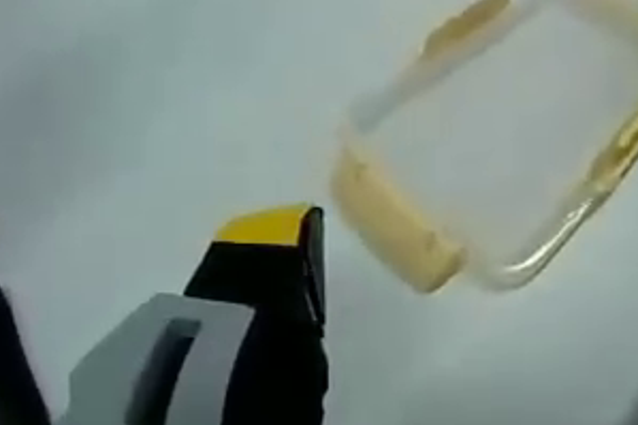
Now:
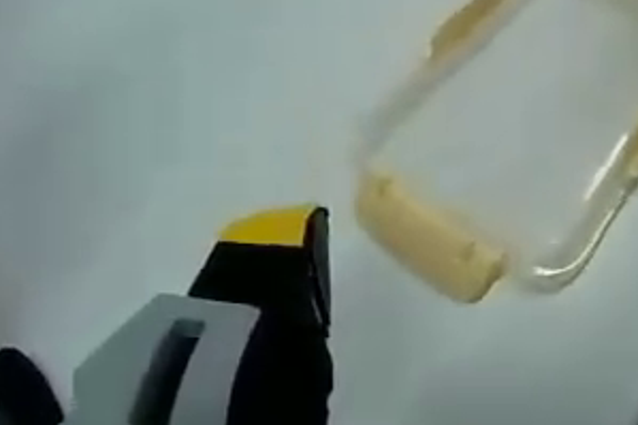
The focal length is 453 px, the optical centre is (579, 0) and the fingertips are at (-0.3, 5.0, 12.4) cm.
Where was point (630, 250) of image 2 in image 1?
[589, 260]
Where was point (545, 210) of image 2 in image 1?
[513, 213]
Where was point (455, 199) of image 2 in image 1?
[430, 193]
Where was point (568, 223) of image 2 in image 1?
[532, 227]
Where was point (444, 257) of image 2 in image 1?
[407, 245]
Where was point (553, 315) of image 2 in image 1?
[516, 311]
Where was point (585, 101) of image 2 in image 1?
[566, 118]
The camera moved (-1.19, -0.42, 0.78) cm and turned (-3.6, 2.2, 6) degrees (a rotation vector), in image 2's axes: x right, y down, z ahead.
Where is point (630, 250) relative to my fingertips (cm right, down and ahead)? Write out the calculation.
Same point in image 1: (589, 260)
Lens distortion: too large to triangulate
Depth by eye ≈ 15.5 cm
Right of the camera ≈ 2.0 cm
Down from the camera ≈ 9.7 cm
From the fingertips = (right, down, depth) - fingertips = (2.0, 9.7, 15.5) - (-0.3, 5.0, 12.4) = (2.3, 4.7, 3.1) cm
Between the fingers? no
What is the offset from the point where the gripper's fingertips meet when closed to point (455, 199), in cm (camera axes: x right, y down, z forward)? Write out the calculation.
Same point in image 1: (430, 193)
Lens distortion: too large to triangulate
Depth by eye ≈ 16.3 cm
Right of the camera ≈ -4.9 cm
Down from the camera ≈ 7.9 cm
From the fingertips = (right, down, depth) - fingertips = (-4.9, 7.9, 16.3) - (-0.3, 5.0, 12.4) = (-4.6, 2.9, 3.9) cm
Between the fingers? no
